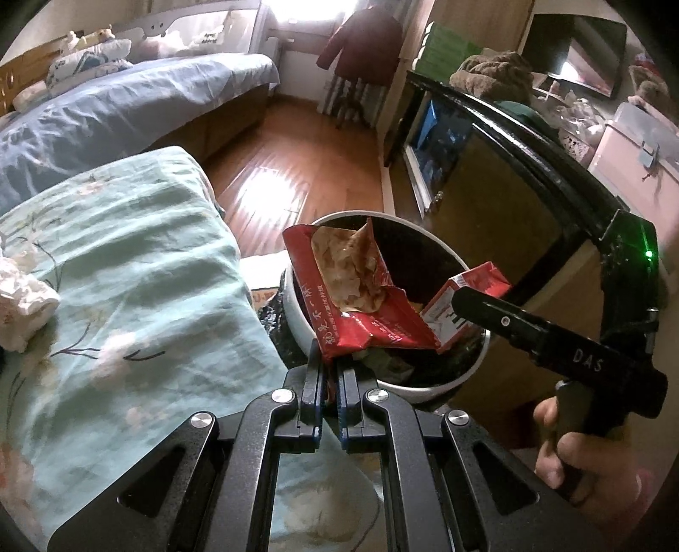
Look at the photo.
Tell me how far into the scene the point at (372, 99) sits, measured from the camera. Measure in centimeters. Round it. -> 187
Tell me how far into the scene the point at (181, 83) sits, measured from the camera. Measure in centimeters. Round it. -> 58
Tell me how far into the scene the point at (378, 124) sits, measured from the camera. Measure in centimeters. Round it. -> 193
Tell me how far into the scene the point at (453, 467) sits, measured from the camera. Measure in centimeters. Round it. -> 5
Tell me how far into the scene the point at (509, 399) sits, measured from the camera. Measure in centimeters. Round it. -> 35
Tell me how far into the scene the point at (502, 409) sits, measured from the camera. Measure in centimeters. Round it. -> 36
